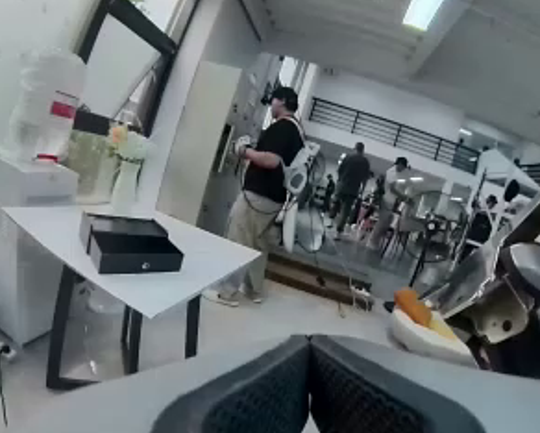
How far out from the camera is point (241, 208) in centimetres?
207.0

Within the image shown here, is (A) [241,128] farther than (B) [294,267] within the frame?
No

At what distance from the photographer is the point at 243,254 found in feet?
3.772

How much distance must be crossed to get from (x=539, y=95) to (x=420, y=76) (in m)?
1.501

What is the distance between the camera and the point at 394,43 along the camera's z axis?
8.578ft

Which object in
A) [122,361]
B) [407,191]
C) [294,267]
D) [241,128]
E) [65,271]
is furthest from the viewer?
[407,191]

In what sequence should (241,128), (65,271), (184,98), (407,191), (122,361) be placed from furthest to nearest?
(407,191), (241,128), (184,98), (122,361), (65,271)

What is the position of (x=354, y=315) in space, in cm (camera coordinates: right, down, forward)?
(80.2, 97.7, 257.0)

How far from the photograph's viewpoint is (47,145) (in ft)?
3.384

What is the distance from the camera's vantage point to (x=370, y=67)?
9.926 ft

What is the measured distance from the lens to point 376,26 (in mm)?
2442

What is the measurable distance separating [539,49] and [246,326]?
3516mm

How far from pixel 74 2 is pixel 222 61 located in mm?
1582

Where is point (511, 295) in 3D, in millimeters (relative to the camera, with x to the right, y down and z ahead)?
(163, 57, 148)

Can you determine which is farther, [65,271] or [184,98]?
[184,98]

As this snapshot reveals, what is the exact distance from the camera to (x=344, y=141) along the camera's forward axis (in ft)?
12.974

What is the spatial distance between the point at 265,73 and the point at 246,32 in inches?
40.66

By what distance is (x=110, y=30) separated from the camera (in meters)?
1.648

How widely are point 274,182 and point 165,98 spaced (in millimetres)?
1314

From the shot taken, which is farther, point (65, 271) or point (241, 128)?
point (241, 128)

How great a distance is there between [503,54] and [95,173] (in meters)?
4.040

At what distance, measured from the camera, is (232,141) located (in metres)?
2.510

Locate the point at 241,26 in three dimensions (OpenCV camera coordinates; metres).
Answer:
(-0.358, -2.059, 2.684)
